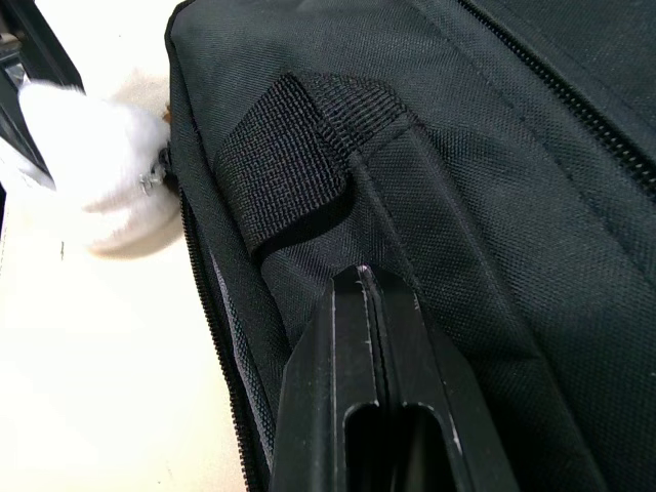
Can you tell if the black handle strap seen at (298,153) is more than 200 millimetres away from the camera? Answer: no
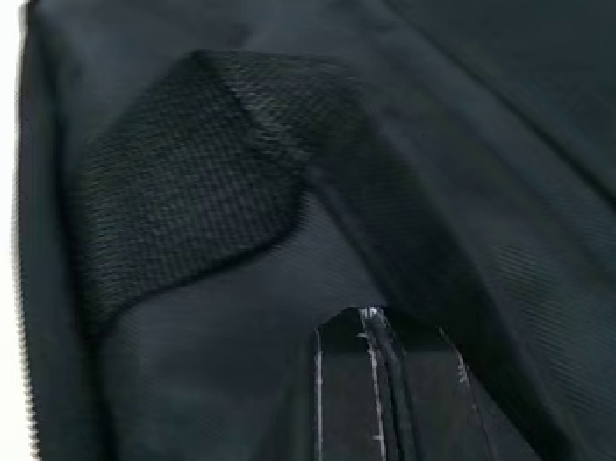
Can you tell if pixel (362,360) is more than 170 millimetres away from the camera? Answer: no
